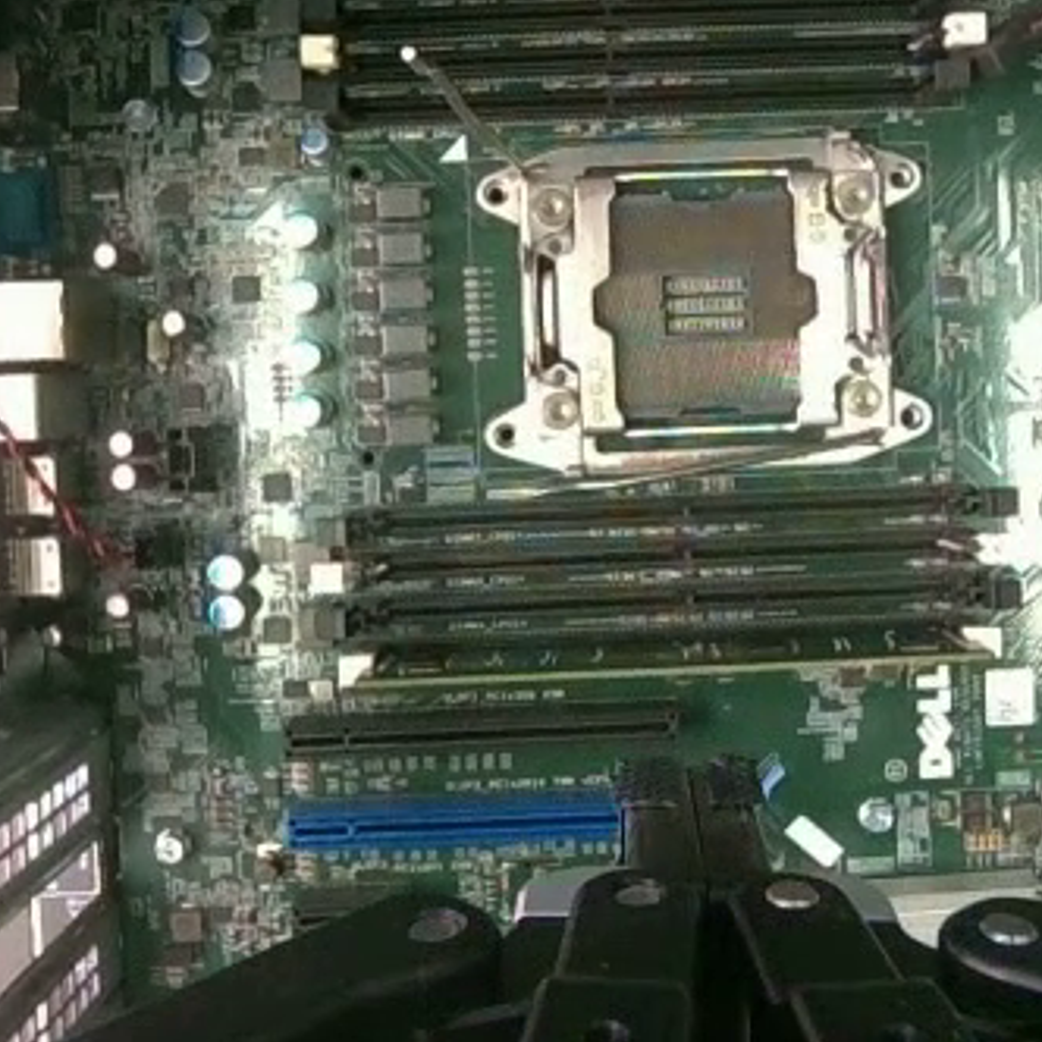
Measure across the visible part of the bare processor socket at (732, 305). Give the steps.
Actual span ≈ 8.4 cm
Endpoints: (523, 314), (887, 299)
Span in pixels = √((887 - 523)² + (314 - 299)²) = 364 px
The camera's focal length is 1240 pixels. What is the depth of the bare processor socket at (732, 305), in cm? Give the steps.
Distance = focal length × actual span / span in pixels = 1240 × 8.4 / 364 = 28.6 cm
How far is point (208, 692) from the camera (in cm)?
29.0
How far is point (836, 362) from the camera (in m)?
0.287
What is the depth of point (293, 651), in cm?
29.0
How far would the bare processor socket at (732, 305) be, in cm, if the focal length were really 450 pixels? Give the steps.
Distance = focal length × actual span / span in pixels = 450 × 8.4 / 364 = 10.4 cm
